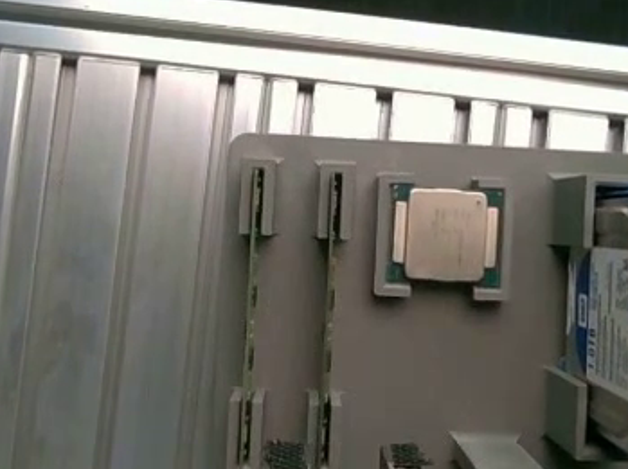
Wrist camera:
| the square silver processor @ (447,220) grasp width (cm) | 3.7 |
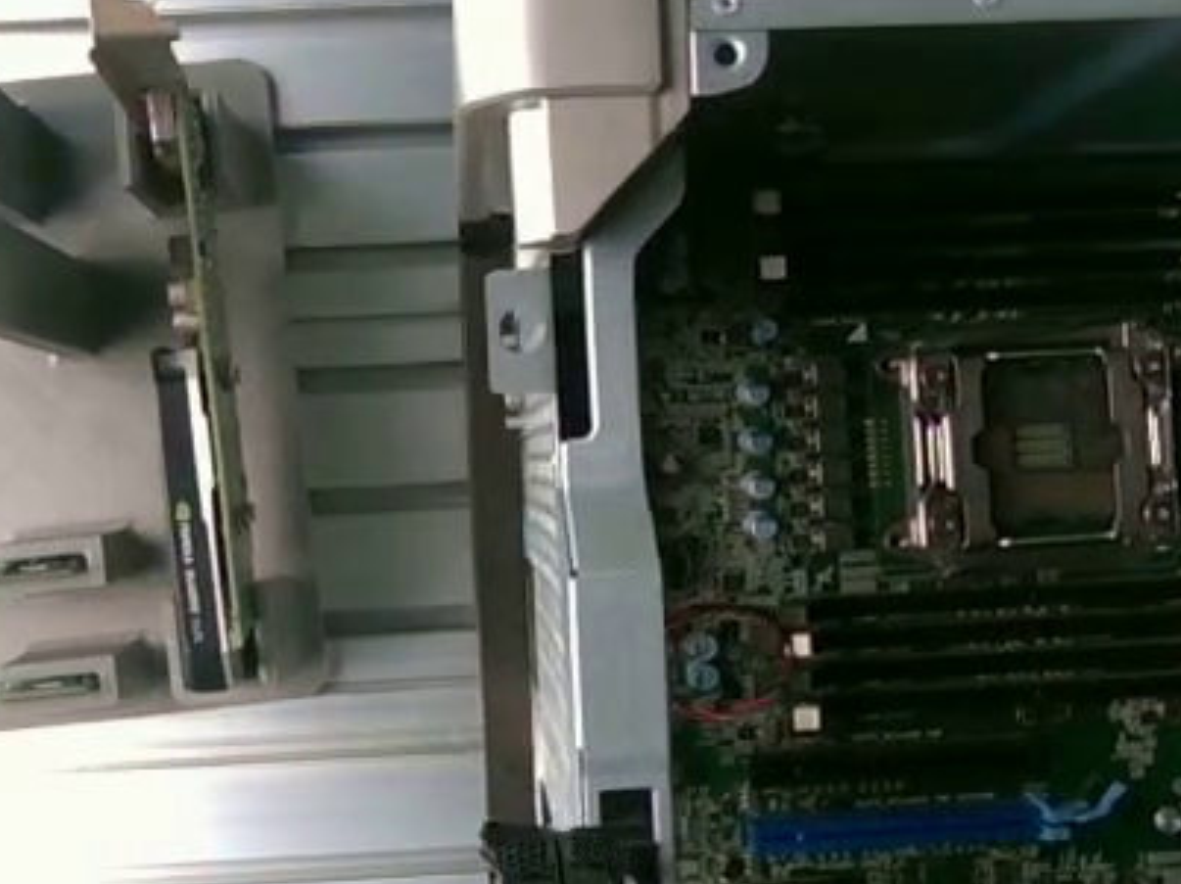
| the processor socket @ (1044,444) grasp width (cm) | 8.6 |
